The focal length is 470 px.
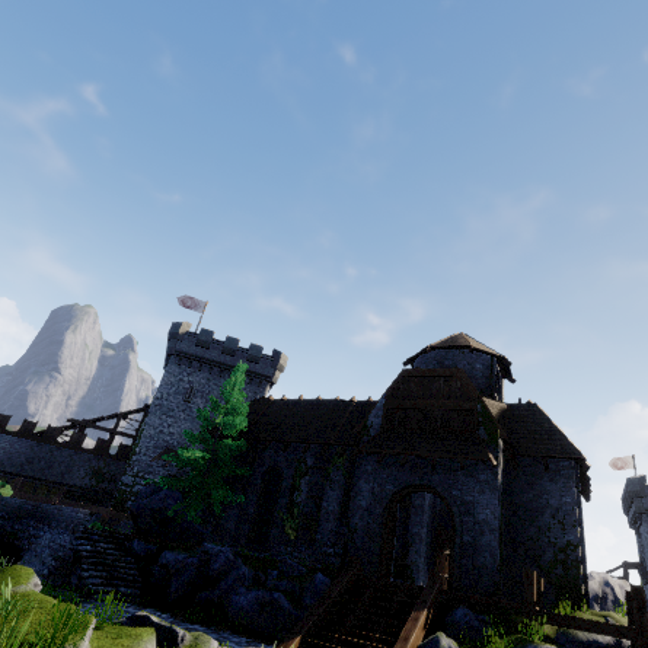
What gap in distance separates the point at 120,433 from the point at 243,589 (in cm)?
3385

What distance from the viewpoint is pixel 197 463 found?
2506 cm

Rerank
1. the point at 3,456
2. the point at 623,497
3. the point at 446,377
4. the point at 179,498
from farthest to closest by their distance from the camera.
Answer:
the point at 623,497, the point at 3,456, the point at 179,498, the point at 446,377

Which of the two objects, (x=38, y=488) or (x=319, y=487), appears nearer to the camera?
(x=319, y=487)

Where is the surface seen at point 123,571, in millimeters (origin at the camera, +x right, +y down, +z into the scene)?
(-7382, 9268, 18983)

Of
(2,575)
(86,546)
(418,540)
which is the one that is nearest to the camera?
(2,575)

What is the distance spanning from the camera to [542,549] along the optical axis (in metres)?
19.5

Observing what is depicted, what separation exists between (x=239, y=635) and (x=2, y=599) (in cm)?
789

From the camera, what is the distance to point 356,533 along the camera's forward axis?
801 inches

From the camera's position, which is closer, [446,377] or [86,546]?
[86,546]

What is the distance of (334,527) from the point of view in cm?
2383

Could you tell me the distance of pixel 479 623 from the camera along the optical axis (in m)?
15.1

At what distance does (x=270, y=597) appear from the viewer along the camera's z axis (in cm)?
1579

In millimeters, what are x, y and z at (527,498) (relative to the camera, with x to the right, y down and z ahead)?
(9219, 7832, 20592)

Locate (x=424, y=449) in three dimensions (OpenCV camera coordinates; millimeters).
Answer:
(4443, 5403, 20128)

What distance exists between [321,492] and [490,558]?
993cm

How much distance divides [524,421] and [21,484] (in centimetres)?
3933

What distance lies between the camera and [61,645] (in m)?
7.70

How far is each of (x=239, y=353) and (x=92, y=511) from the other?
17.6 m

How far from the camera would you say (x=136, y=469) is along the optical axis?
42.3 meters

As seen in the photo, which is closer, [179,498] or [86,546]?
[86,546]

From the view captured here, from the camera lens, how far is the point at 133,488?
137 ft

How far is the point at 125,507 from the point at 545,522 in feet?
111
